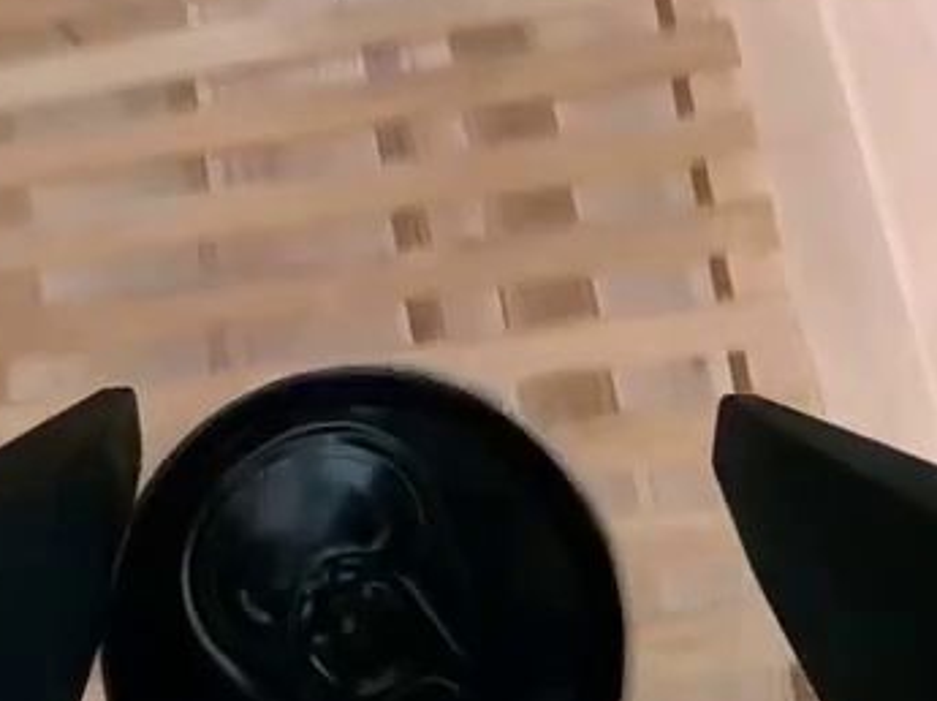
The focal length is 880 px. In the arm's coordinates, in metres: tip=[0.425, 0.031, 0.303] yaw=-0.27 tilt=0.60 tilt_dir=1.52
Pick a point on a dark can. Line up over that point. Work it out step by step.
Dark can: at (365, 571)
Spot straight below the gripper: (452, 423)
Offset right in the picture ≈ -0.009 m
Offset up in the picture ≈ -0.017 m
Picture right, in the arm's axes = (cos(yaw), sin(yaw)) = (cos(-0.27), sin(-0.27)) = (0.964, -0.267)
Picture up, in the arm's axes = (-sin(yaw), cos(yaw)) = (0.267, 0.964)
Move = offset right · picture right + offset up · picture up = -0.009 · (0.964, -0.267) + (-0.017) · (0.267, 0.964) = (-0.013, -0.014) m
New position = tip + move = (0.425, 0.031) + (-0.013, -0.014) = (0.412, 0.017) m
Distance to move = √((-0.013)² + (-0.014)²) = 0.019 m
Lined up before the move (within 0.02 m)? 0.019 < 0.02, so yes
